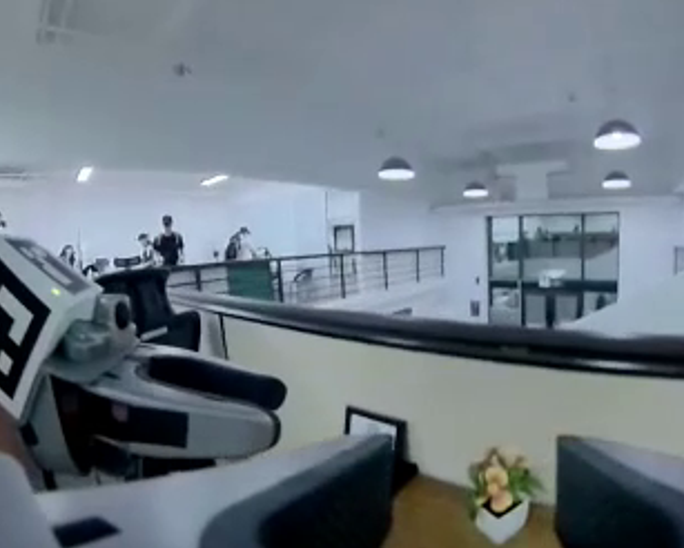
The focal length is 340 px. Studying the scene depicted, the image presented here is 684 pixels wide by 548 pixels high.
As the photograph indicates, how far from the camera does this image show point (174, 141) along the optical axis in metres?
4.234

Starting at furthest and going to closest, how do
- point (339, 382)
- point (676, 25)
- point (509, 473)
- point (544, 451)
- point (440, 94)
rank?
point (440, 94), point (676, 25), point (339, 382), point (544, 451), point (509, 473)

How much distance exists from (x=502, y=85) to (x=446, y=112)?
1038 millimetres

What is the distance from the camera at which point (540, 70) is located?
124.30 inches

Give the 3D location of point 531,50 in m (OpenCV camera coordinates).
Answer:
(1.854, -2.516, 2.860)

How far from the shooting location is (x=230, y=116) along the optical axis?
427.1cm

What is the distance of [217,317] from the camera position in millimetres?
1135

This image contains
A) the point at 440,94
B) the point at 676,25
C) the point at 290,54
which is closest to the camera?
the point at 676,25

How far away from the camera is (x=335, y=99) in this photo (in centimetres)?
457.4

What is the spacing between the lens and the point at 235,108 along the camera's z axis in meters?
4.183

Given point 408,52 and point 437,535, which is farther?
point 408,52

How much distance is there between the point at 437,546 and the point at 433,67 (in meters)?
4.342

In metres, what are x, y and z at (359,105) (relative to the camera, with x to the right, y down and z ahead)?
(0.139, -2.419, 4.712)

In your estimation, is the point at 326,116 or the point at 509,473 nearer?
the point at 509,473

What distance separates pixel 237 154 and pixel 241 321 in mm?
4330

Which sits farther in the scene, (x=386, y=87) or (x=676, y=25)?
(x=386, y=87)

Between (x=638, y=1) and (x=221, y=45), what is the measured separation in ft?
13.950

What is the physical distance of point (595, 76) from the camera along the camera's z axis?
2.932 metres

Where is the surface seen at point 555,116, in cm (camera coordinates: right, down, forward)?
(306.8, -248.7, 411.5)

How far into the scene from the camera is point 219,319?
3.693 feet

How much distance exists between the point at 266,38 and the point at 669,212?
6922 millimetres

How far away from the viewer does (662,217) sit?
4.234 metres

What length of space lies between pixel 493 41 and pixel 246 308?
3623 mm
